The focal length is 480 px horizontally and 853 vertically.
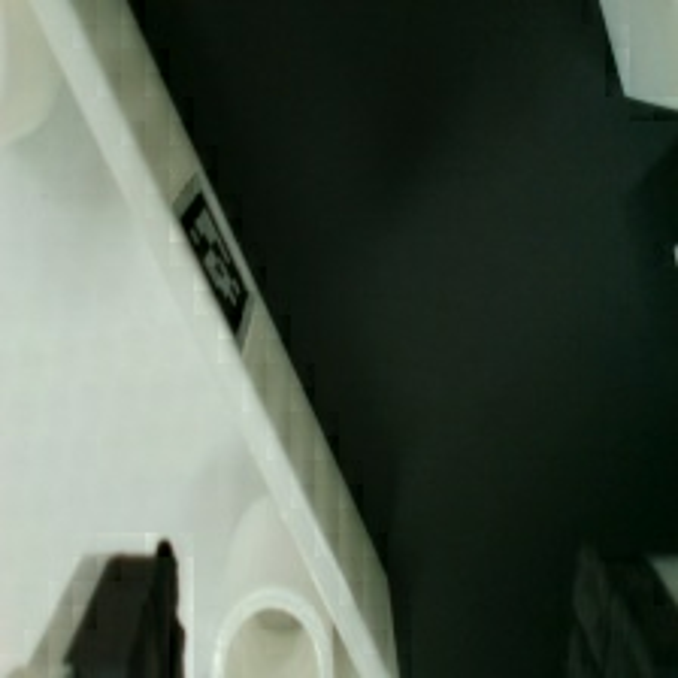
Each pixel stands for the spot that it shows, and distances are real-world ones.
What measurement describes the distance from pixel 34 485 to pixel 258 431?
0.081 m

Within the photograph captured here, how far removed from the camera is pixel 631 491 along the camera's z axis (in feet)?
0.520

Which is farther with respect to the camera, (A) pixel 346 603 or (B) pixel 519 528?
(B) pixel 519 528

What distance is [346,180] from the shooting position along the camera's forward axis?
0.133 meters

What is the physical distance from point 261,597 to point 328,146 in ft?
0.225

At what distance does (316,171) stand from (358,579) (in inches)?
2.54

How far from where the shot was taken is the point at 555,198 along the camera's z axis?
0.137 m

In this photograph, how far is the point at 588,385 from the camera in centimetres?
15.0

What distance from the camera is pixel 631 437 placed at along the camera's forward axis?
6.07 inches

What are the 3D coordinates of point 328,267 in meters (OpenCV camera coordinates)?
(-0.004, -0.011, 0.137)

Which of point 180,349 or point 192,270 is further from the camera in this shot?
point 180,349

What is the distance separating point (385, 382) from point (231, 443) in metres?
0.048

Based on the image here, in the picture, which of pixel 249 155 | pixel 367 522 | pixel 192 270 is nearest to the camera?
pixel 192 270

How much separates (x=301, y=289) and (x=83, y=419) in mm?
68

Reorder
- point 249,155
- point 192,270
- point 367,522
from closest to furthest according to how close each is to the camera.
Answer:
1. point 192,270
2. point 249,155
3. point 367,522

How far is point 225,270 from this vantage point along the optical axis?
0.395 feet

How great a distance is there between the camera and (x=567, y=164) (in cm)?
13.6

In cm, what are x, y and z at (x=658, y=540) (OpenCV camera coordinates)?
(10.7, 4.0, 16.3)

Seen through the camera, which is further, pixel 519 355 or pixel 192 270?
pixel 519 355

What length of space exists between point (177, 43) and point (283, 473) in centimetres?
6.8

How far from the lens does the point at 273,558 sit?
0.416 feet

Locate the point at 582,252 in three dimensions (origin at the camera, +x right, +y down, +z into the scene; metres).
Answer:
(0.070, -0.013, 0.141)

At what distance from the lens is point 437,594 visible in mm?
162
